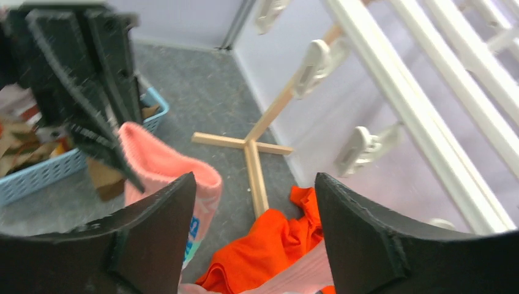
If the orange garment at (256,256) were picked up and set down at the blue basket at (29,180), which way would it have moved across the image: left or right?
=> left
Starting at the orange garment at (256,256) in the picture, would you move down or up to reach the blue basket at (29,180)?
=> up
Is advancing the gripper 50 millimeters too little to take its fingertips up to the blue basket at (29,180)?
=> yes
